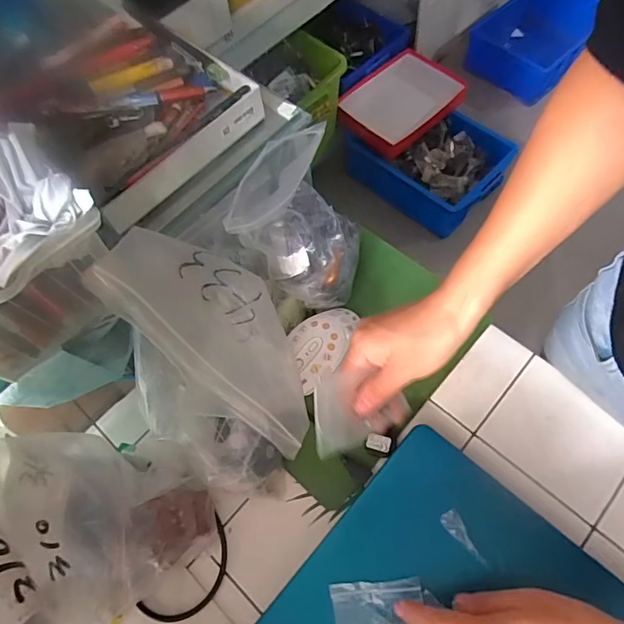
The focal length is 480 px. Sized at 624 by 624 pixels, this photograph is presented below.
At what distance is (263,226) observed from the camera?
38.3 cm

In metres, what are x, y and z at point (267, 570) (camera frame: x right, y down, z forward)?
(-0.039, 0.226, 0.417)

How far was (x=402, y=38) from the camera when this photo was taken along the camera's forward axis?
1504mm

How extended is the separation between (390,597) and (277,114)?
1.396 ft

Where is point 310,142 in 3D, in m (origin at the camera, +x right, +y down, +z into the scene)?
(-0.001, -0.152, 0.426)

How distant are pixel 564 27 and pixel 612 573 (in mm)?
2030

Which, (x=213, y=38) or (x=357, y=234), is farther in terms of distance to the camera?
(x=213, y=38)

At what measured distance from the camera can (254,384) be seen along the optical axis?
389mm

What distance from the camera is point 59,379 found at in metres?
0.42

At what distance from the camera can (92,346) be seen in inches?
16.99

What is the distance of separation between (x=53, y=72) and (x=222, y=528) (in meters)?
0.44

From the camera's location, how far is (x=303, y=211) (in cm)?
45.8

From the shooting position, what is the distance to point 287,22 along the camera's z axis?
1079 millimetres

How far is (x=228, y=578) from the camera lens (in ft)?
1.36

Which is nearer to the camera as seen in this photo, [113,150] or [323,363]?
[113,150]

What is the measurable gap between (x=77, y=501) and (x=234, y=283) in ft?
0.62

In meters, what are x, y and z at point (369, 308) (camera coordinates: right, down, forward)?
(0.060, -0.003, 0.498)

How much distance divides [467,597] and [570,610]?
7.2cm

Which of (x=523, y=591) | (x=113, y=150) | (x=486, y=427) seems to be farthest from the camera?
(x=486, y=427)

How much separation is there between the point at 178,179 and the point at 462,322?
0.26m

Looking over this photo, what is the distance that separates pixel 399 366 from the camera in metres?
0.35

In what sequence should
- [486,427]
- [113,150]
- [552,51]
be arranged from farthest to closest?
[552,51] → [486,427] → [113,150]
